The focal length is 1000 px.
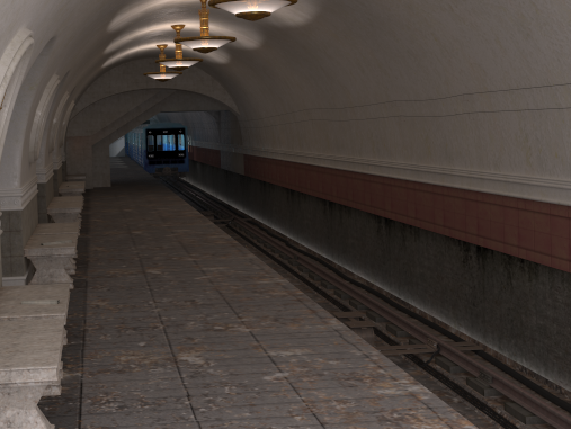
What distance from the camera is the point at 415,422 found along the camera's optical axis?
21.0ft

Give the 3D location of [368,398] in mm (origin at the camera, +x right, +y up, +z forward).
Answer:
(557, -1243, 6966)

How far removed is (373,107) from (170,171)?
3187cm

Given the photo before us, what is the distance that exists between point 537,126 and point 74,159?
22561 millimetres

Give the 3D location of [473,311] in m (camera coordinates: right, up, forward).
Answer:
(2.41, -1.24, 13.31)

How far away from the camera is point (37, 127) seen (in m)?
12.5

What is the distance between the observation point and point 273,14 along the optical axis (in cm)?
1682

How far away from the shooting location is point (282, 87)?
22.5m

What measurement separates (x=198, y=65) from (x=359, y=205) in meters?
12.7

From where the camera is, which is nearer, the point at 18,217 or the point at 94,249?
the point at 18,217

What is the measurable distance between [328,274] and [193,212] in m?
4.92

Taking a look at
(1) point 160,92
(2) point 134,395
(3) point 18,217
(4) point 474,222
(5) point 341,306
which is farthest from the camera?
(1) point 160,92

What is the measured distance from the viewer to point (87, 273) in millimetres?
13039

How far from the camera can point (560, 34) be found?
942 centimetres

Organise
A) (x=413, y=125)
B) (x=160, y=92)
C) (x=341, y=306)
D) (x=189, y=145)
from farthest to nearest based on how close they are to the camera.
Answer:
(x=189, y=145)
(x=160, y=92)
(x=341, y=306)
(x=413, y=125)

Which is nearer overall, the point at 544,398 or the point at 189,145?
the point at 544,398

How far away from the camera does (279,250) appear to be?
73.9 feet

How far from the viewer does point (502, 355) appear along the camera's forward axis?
1229cm

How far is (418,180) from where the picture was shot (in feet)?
48.4

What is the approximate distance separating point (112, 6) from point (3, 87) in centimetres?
644

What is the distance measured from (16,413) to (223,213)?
26.1m

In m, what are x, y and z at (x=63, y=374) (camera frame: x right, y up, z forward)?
(-1.72, -1.24, 7.68)
